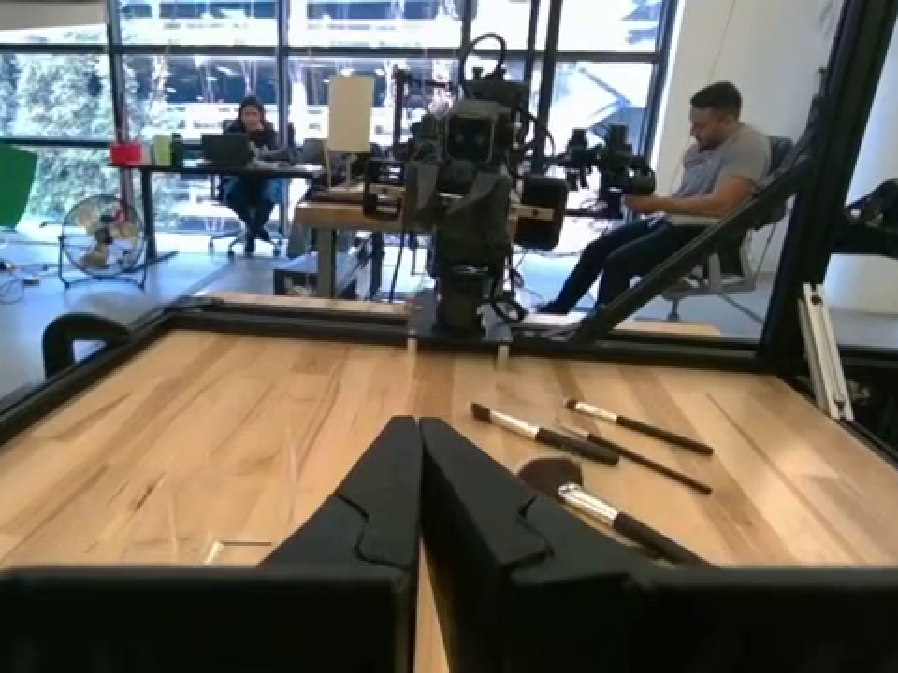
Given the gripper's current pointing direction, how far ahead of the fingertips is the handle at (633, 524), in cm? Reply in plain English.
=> Along the gripper's pointing direction, the handle at (633, 524) lies ahead of the fingertips by 24.6 centimeters.
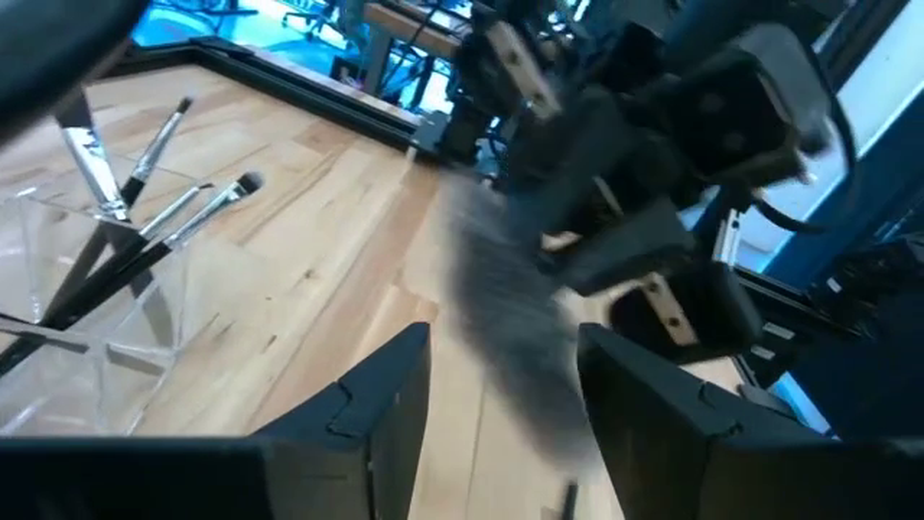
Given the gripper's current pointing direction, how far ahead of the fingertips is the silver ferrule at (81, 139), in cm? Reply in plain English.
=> Along the gripper's pointing direction, the silver ferrule at (81, 139) lies ahead of the fingertips by 13.1 centimeters.
